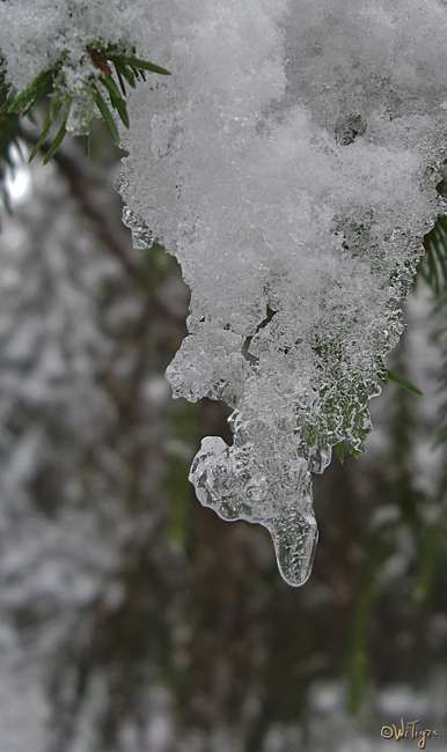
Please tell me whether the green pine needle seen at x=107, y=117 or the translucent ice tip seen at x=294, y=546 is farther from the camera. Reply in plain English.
The translucent ice tip is more distant.
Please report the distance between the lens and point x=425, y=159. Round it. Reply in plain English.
16cm, roughly.
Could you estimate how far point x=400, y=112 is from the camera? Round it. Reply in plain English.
Somewhere near 16cm.
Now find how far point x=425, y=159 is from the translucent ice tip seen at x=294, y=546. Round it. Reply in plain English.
I get 10cm.
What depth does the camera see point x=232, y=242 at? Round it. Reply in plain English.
Roughly 16cm.
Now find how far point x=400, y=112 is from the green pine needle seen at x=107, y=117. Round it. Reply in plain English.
Around 6cm, point to point.
